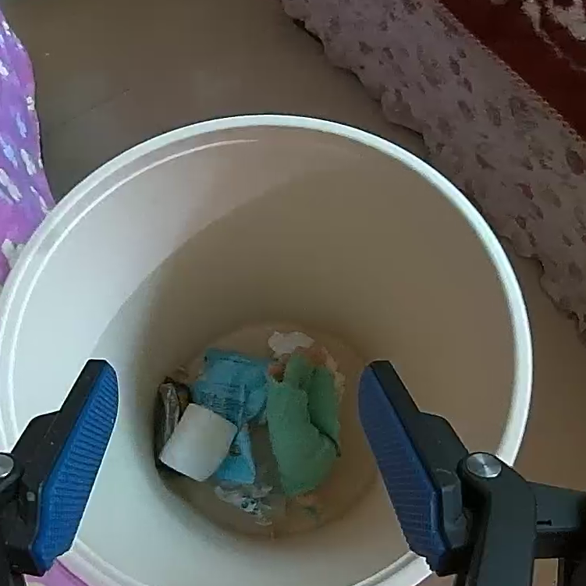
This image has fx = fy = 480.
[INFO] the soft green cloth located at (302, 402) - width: 5.9 centimetres
